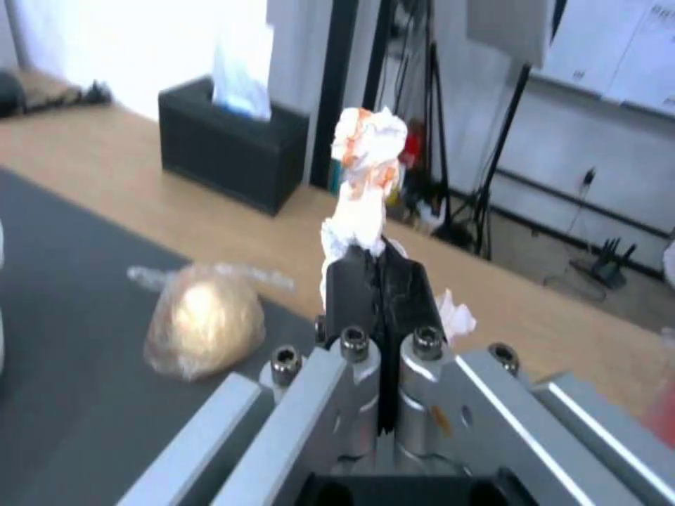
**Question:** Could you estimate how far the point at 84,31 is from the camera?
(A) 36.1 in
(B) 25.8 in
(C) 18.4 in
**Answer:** B

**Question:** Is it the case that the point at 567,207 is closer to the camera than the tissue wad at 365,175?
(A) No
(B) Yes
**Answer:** A

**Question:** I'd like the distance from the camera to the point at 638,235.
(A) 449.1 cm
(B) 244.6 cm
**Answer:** B

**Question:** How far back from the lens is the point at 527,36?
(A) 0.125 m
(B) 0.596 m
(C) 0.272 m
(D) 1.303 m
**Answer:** D

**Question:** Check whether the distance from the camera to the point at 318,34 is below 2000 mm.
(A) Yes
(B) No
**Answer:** A

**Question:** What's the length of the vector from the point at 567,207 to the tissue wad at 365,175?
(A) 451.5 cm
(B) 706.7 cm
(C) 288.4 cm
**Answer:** C

